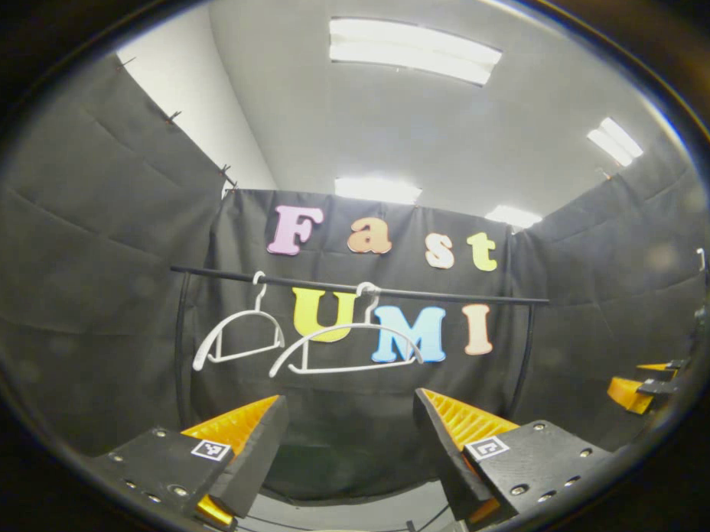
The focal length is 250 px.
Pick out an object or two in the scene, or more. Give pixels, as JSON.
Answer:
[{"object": "black rail", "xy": [357, 287]}]

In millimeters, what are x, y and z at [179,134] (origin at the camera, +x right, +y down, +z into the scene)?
(-1022, -892, 945)

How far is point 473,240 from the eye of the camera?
1285 millimetres

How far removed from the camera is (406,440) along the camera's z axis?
0.891 m

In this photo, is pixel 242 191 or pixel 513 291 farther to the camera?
pixel 242 191

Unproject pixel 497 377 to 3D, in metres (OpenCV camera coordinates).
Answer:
(0.805, 0.705, 1.060)

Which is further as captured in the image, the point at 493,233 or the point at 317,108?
the point at 317,108

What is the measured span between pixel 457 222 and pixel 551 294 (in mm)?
721

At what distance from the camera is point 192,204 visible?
110.1 centimetres

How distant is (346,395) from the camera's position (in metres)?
0.978

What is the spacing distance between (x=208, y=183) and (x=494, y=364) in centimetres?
208.1

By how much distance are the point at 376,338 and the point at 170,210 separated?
1.267 m

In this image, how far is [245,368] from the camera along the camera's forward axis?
38.33 inches

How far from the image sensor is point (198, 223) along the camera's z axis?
1142 millimetres

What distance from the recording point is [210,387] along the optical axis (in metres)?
0.899

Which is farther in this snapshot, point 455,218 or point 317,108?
point 317,108

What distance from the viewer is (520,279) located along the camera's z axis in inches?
43.03

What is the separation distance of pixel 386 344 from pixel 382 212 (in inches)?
33.76
